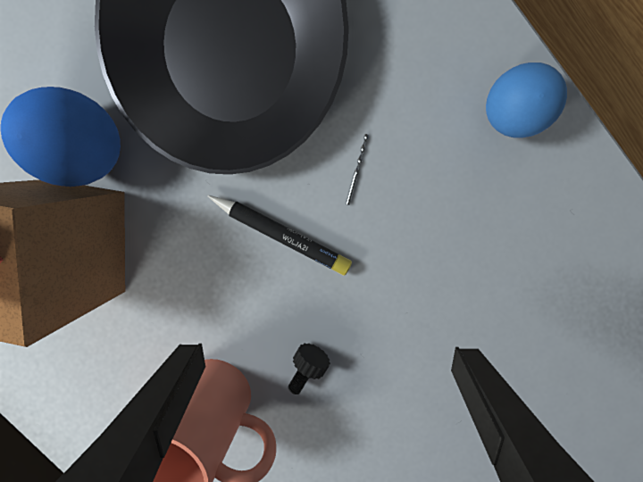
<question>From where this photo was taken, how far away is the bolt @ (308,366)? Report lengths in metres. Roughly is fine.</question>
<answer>I'd say 0.27 m.</answer>
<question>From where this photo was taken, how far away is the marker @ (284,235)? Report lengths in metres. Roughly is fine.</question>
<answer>I'd say 0.26 m.</answer>
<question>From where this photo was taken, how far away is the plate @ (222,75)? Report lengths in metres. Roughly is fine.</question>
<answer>I'd say 0.25 m.</answer>
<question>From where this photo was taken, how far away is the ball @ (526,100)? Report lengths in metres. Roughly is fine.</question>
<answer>I'd say 0.19 m.</answer>
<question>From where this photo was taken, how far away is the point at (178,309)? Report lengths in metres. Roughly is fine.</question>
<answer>I'd say 0.30 m.</answer>
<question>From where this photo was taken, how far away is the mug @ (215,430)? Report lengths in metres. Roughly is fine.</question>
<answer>I'd say 0.25 m.</answer>
